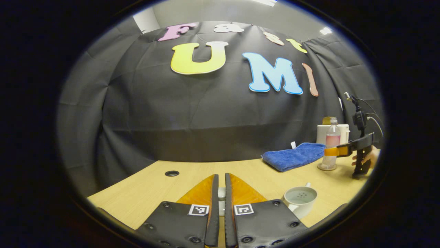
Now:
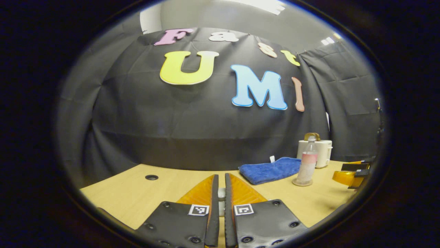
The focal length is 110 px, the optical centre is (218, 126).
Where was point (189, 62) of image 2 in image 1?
[199, 52]
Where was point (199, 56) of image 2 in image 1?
[209, 46]
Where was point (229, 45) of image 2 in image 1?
[236, 35]
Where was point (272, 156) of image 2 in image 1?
[293, 142]
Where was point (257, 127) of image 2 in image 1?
[277, 112]
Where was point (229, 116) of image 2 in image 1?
[247, 102]
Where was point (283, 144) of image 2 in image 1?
[303, 129]
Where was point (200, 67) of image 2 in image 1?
[212, 56]
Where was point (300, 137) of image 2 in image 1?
[318, 121]
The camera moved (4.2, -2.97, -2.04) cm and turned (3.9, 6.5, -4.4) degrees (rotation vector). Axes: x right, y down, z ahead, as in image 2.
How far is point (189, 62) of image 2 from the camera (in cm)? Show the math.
In image 1: (199, 52)
Lens distortion: too large to triangulate
Depth ≈ 56.4 cm
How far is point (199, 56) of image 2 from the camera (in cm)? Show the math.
In image 1: (209, 46)
Lens distortion: too large to triangulate
Depth ≈ 58.2 cm
